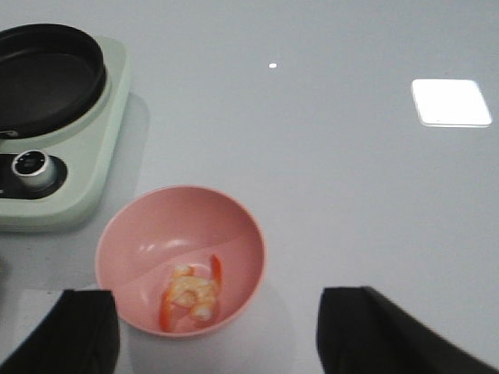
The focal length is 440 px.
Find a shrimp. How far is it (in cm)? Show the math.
Location: (189, 292)
Endpoints: (161, 301), (221, 285)
Size in the image = sqrt((221 - 161)^2 + (301 - 285)^2) = 62 px
Physical size: about 5.1 cm
Depth = focal length * physical size / size in the image = 440 * 5.1 / 62 = 36.2 cm
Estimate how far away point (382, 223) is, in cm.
42.1
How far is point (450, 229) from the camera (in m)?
0.413
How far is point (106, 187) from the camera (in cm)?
46.6
